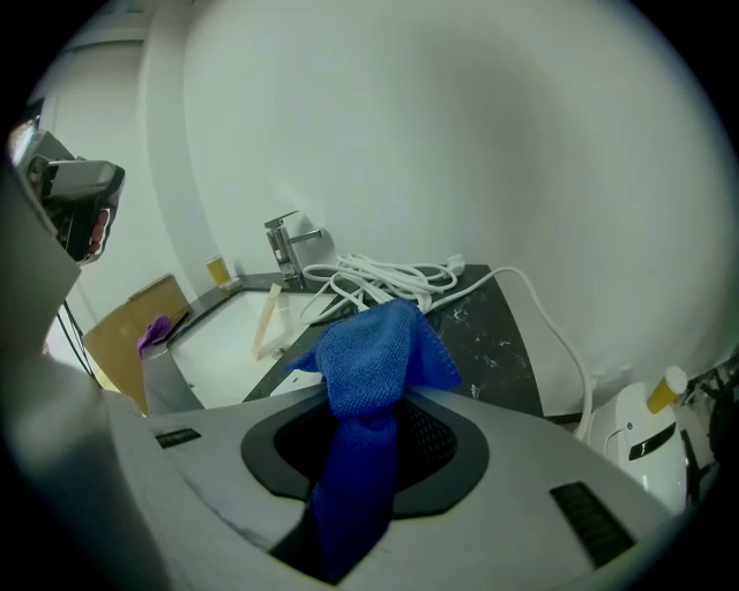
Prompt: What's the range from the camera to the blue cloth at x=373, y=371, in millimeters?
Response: 82 mm

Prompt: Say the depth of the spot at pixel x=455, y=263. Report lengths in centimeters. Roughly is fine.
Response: 33 cm

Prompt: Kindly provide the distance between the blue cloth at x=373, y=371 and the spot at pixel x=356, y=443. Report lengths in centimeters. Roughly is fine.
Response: 4 cm

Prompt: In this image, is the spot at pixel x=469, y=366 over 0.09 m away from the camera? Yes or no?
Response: Yes

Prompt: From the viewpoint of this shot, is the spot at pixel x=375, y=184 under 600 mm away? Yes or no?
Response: Yes

